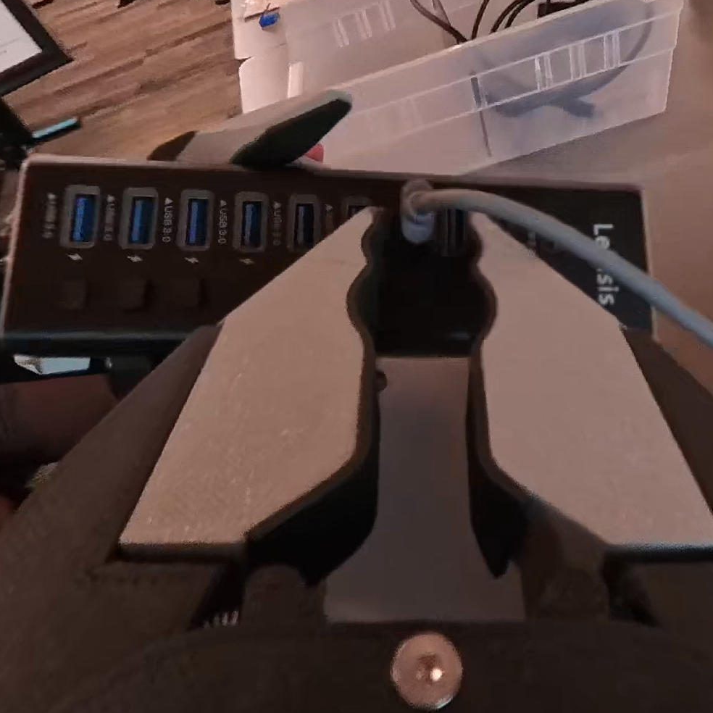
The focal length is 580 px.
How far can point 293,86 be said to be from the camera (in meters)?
0.527

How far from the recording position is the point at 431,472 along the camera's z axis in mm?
290

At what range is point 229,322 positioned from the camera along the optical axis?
9.9 centimetres

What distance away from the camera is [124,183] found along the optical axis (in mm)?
160

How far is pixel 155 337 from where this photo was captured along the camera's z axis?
0.161 m

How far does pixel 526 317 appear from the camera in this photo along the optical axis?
0.312ft

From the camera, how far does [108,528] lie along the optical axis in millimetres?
72

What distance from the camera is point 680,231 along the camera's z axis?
1.043 feet

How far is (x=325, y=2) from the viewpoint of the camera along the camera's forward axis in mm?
493
